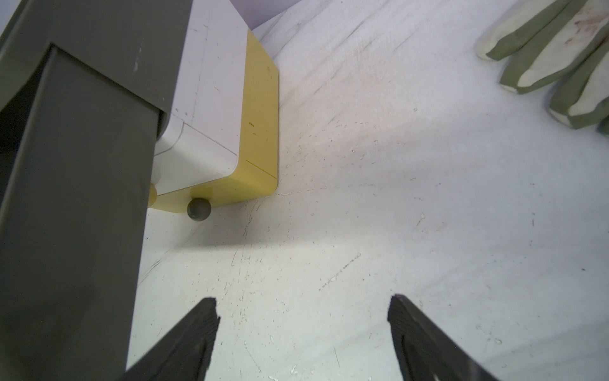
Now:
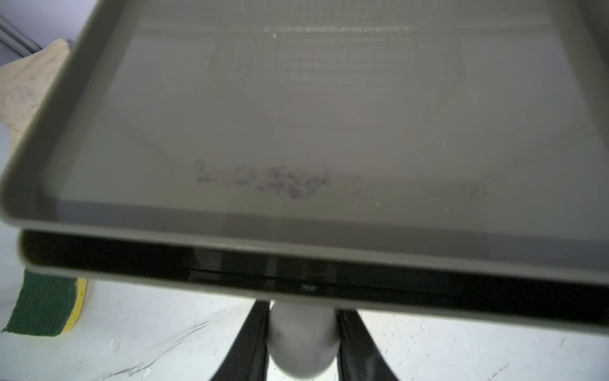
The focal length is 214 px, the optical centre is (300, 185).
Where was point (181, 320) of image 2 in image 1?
[149, 261]
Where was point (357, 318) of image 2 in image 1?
on the gripper
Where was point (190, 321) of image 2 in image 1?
[153, 261]
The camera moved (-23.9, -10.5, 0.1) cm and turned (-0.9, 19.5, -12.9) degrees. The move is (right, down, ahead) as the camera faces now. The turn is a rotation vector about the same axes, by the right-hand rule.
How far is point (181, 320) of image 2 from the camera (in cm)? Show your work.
Match in image 1: (149, 261)
Lens distortion: small, but non-square pixels can throw off triangulation
Depth ≈ 24.9 cm
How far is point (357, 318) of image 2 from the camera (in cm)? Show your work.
Match in image 1: it moves with the camera, so can't triangulate
Depth ≈ 7.8 cm
